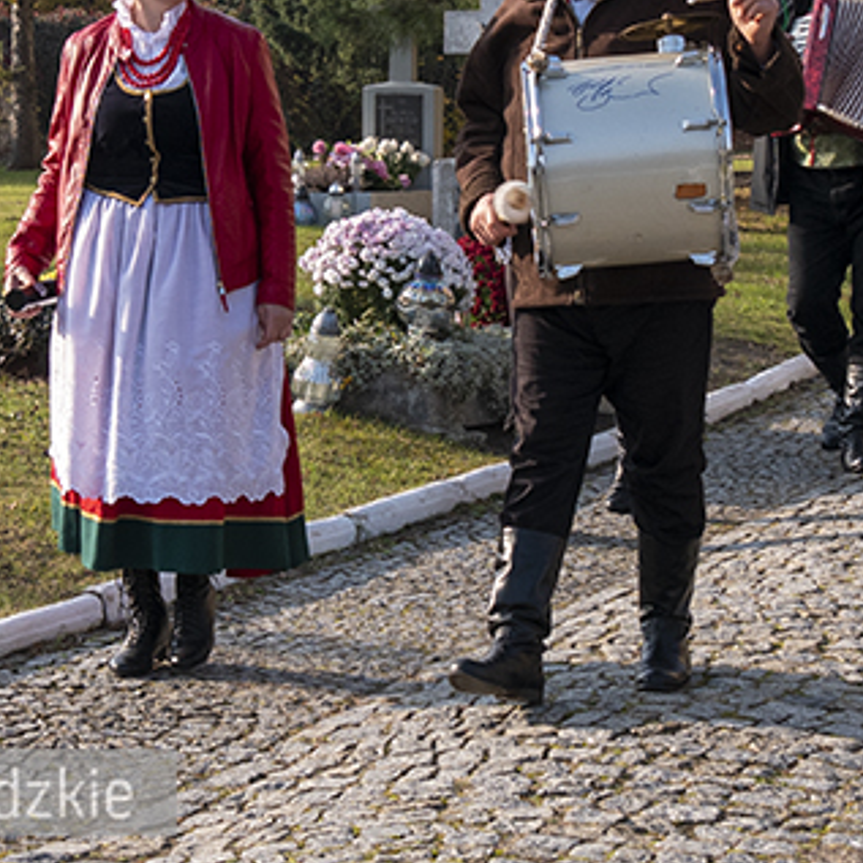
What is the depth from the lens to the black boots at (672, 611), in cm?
553.0
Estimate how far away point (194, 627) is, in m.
5.500
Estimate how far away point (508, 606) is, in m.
5.178
